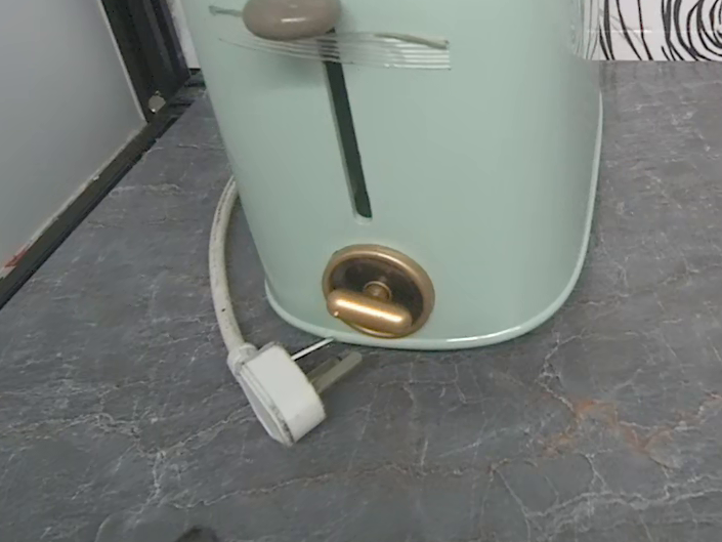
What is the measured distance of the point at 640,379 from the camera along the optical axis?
0.854 ft

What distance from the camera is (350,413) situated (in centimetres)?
28.1

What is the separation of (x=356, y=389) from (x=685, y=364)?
0.429ft

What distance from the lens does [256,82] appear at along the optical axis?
0.737ft

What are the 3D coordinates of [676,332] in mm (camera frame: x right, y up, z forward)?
(131, -26, 272)

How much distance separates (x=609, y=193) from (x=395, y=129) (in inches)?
7.02

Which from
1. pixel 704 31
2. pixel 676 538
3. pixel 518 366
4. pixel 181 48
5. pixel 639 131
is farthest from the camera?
pixel 181 48

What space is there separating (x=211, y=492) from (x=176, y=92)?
36.1 cm

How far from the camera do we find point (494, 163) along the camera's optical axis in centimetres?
21.7

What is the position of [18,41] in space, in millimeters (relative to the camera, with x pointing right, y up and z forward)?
(-196, 132, 462)

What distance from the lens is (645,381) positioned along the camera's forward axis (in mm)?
260

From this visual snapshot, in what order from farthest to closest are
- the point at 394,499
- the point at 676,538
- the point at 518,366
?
the point at 518,366 > the point at 394,499 > the point at 676,538

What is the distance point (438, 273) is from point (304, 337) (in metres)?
0.09

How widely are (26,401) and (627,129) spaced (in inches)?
12.34

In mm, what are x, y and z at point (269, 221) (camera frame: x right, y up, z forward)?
(-30, 18, 264)

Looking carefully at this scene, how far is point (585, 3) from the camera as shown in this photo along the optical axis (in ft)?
0.82

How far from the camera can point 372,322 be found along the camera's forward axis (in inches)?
9.87

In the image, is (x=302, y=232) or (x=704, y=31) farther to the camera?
(x=704, y=31)

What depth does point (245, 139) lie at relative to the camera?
0.24 metres

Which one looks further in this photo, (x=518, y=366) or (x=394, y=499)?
(x=518, y=366)

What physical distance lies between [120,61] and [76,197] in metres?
0.10

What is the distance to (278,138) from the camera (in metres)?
0.23
